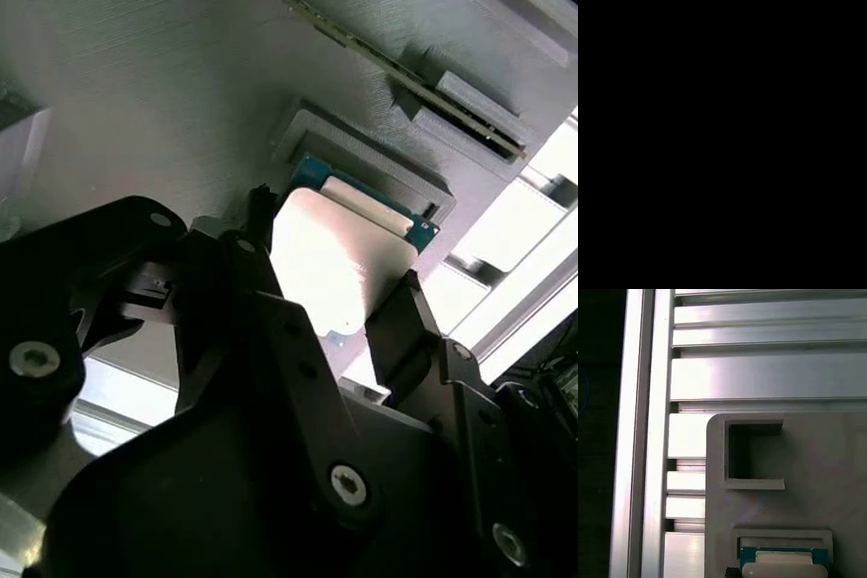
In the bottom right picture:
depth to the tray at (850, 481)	0.171m
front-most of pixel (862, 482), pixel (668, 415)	pixel (862, 482)
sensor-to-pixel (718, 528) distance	0.178m
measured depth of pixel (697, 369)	0.203m
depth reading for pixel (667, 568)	0.186m
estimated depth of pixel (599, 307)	1.181m
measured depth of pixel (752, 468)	0.181m
